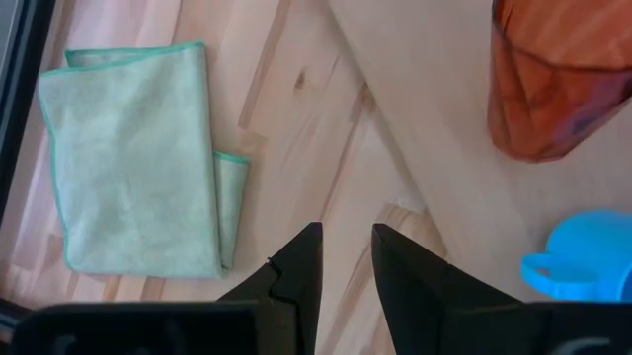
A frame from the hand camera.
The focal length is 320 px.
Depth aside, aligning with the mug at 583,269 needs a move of 7.3 in to the right and 3.4 in down.
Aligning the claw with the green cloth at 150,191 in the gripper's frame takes 7.6 in to the left and 2.9 in down.
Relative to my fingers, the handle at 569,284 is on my right.
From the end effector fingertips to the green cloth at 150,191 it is 11.9 in.
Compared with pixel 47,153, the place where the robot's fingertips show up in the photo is lower.
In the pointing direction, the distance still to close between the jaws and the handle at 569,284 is 3.5 in.
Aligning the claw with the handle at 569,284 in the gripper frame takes 6.5 in to the right and 3.5 in down.
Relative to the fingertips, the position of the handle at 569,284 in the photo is lower.
